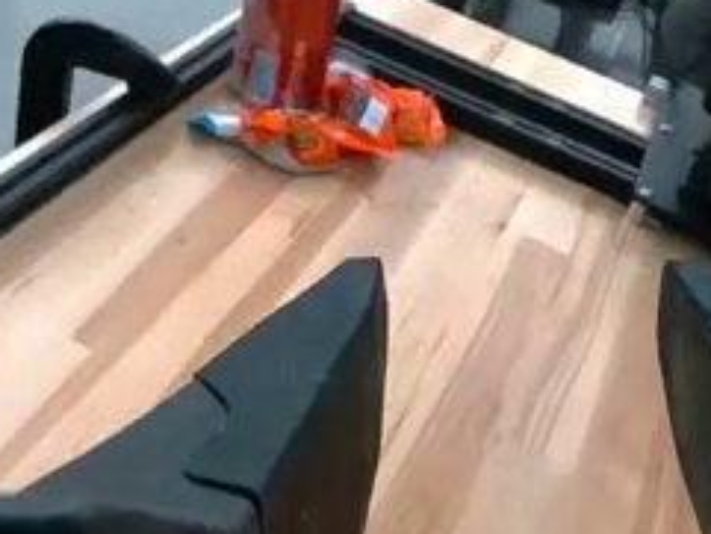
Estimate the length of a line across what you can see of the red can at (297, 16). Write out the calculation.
Real size: about 6.2 cm
Endpoints: (242, 6), (335, 24)
Size in the image = sqrt((335 - 242)^2 + (24 - 6)^2) = 95 px
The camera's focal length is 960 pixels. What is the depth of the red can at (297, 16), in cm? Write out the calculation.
Distance from the camera = focal length * real size / size in the image = 960 * 6.2 / 95 = 62.7 cm
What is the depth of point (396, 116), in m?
0.674
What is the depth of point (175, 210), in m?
0.558
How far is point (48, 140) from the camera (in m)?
0.555
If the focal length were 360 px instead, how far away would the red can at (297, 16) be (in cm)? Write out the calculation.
Distance from the camera = focal length * real size / size in the image = 360 * 6.2 / 95 = 23.5 cm
